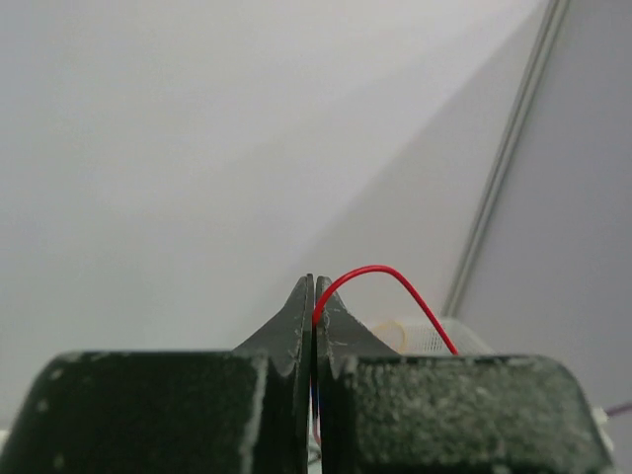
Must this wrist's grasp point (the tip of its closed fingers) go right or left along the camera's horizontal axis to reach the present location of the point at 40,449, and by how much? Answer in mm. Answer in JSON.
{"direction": "left", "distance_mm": 20}

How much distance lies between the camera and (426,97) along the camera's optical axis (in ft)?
2.48

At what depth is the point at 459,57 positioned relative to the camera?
0.75 meters

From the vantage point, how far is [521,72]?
0.83 meters

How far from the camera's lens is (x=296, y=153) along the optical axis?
0.70 metres

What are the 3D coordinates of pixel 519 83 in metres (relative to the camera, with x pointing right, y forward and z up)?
(0.440, 0.840, 0.343)

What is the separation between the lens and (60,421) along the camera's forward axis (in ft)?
0.10

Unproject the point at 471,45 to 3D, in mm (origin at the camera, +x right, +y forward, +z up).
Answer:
(297, 748, 379)

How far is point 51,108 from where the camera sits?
0.52m

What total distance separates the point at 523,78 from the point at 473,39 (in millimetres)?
180

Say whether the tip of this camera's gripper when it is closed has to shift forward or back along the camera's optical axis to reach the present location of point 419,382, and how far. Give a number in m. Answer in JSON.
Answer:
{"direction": "back", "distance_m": 0.117}

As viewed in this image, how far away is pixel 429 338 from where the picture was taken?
1069mm

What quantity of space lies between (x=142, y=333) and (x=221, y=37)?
542 millimetres

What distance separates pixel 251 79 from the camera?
0.61 metres

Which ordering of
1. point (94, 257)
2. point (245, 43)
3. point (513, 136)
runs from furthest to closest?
1. point (513, 136)
2. point (94, 257)
3. point (245, 43)

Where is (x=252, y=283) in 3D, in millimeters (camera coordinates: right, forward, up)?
(-137, 787, -90)

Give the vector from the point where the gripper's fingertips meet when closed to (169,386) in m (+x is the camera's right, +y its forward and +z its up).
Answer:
(-0.011, -0.117, 0.005)

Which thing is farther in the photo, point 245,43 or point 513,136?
point 513,136

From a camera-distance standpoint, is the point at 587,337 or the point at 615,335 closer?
the point at 615,335

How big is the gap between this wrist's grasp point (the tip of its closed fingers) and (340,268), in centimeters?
71.9

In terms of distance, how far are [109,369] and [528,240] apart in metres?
0.98

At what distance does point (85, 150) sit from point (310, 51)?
0.38 m

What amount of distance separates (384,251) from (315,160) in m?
0.30

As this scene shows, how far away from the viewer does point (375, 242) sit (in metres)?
0.88

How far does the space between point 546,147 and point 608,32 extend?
0.741 ft

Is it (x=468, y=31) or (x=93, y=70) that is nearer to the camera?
(x=93, y=70)

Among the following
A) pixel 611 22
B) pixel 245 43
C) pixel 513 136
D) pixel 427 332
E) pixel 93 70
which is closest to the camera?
pixel 93 70
